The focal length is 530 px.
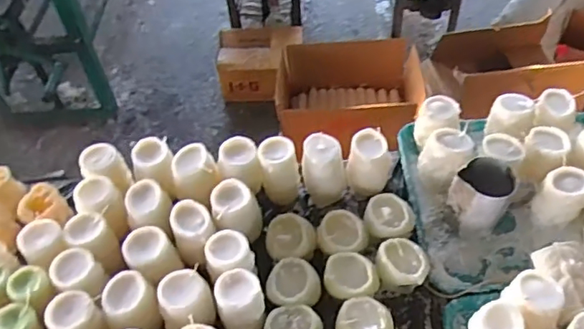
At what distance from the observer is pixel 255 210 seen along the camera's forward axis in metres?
0.806

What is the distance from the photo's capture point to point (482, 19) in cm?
231.2

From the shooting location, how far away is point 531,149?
811mm

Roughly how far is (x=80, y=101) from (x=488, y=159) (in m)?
1.823

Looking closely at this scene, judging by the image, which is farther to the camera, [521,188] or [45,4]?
[45,4]

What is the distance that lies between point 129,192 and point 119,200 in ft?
0.078

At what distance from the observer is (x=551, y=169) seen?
797 millimetres

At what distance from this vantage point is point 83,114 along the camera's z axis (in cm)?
202.7

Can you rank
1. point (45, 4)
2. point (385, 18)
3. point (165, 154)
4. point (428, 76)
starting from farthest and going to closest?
point (385, 18), point (45, 4), point (428, 76), point (165, 154)

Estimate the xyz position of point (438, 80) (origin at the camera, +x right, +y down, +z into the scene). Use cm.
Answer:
(45.0, -25.8, 160.9)

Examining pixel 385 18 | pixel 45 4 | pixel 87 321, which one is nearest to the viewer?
pixel 87 321

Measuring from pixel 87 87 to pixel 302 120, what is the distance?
1269mm

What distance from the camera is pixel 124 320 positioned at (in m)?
0.691

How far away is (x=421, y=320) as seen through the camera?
29.72 inches

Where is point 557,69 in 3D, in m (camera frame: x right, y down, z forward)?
(0.680, -0.244, 1.319)

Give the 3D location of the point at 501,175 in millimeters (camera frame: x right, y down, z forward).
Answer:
(320, 16, 790)

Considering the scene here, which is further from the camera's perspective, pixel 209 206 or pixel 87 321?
pixel 209 206

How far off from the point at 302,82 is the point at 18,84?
4.389 ft

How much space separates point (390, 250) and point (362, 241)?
44mm

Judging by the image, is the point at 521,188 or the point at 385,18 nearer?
the point at 521,188

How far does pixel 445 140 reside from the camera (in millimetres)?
832

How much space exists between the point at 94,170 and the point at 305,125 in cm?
60.7

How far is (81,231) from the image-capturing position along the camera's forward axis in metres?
0.773
